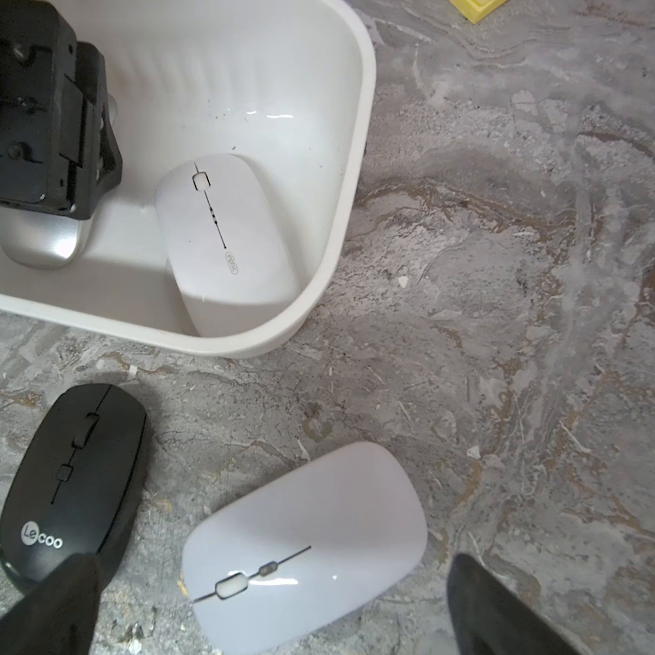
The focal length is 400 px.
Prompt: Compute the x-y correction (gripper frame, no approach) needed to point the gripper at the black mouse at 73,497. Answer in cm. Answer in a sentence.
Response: It's 9.2cm to the left and 4.9cm down in the gripper's frame.

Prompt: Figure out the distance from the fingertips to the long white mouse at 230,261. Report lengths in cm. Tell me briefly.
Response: 13.5cm.

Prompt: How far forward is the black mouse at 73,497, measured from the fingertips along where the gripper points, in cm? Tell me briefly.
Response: Looks like 6.9cm.

